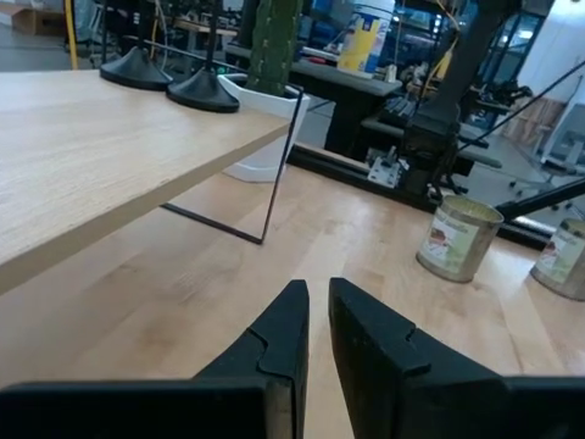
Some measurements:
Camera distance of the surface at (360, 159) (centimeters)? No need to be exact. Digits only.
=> 111
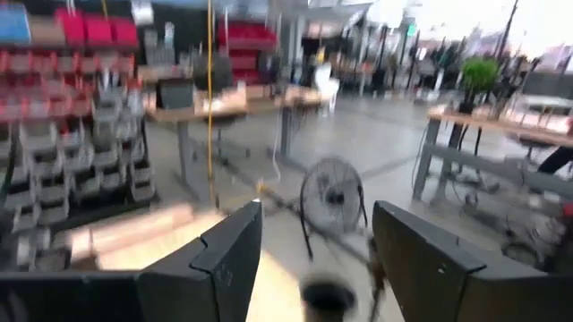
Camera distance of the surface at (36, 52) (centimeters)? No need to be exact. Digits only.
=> 159
